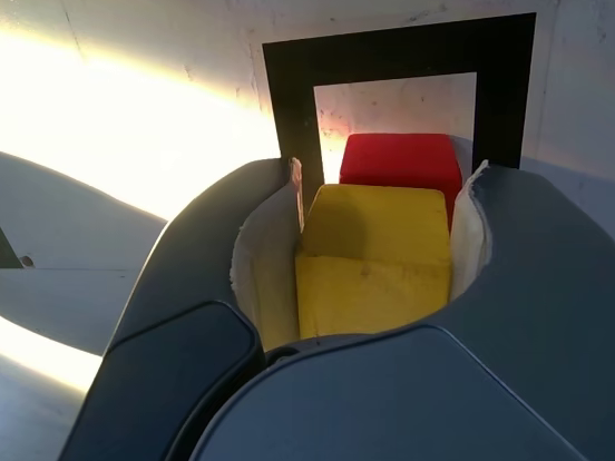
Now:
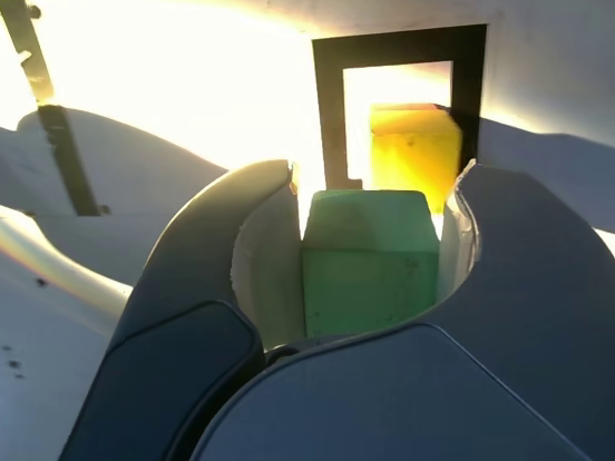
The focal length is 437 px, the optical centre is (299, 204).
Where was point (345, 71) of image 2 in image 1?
[317, 90]
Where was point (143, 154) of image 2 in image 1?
[59, 197]
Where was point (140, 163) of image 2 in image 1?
[58, 208]
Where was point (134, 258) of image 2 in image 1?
[71, 317]
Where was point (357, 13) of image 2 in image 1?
[331, 2]
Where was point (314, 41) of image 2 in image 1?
[267, 46]
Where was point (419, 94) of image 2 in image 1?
[427, 120]
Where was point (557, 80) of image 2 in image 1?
out of view
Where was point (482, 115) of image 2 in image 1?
[525, 151]
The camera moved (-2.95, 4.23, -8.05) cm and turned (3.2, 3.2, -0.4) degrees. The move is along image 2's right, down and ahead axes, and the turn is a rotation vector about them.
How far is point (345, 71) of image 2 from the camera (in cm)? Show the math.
Same point in image 1: (317, 90)
Lens distortion: small
Without the rotation = (317, 90) rotated by (-3.2, -3.2, 0.4) degrees = (293, 116)
Parallax in x = 293 - 345 = -52 px
Pixels from centre = 293 - 299 = -6 px
Depth = (focal length · move right - pixels from centre · move ahead) / parallax = (437 · (-2.95) - (-6) · (-8.05)) / (-52) = (-1289.15 - 48.3) / (-52) = -1337.45 / (-52) = 25.7 cm
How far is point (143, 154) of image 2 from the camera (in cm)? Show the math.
Same point in image 1: (59, 197)
Lens distortion: small
Without the rotation = (59, 197) rotated by (-3.2, -3.2, 0.4) degrees = (26, 220)
Parallax in x = 26 - 143 = -117 px
Pixels from centre = 26 - 299 = -273 px
Depth = (focal length · move right - pixels from centre · move ahead) / parallax = (437 · (-2.95) - (-273) · (-8.05)) / (-117) = (-1289.15 - 2197.65) / (-117) = -3486.8 / (-117) = 29.8 cm
